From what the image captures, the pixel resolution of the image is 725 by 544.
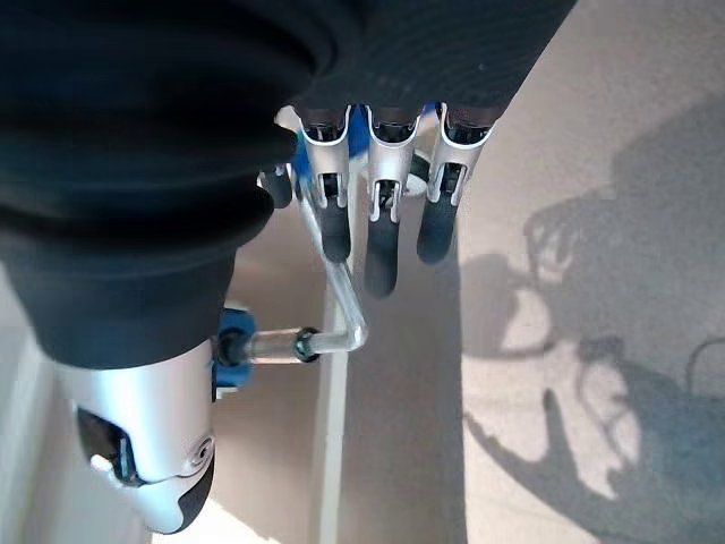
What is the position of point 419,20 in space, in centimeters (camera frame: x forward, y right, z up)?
(6.3, 1.3, 4.7)

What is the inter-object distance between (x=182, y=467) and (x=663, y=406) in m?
0.471

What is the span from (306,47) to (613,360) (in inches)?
19.37

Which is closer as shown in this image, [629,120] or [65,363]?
[65,363]

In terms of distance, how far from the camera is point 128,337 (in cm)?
8.6

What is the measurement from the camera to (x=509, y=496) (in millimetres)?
458

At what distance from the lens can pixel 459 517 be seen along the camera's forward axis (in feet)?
1.582

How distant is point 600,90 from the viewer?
0.463 meters

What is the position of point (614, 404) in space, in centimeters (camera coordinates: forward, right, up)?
(40.9, 30.7, -13.1)

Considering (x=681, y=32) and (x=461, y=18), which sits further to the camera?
(x=681, y=32)

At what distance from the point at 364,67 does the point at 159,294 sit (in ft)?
0.216

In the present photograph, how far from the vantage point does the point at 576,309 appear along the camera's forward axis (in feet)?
1.463

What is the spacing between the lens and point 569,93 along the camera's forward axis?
1.596ft

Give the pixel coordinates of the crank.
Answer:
(349, 304)

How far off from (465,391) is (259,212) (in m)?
0.494

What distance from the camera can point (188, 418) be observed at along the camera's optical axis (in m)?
0.142

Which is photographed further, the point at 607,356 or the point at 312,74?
the point at 607,356

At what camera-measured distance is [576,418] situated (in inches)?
16.92
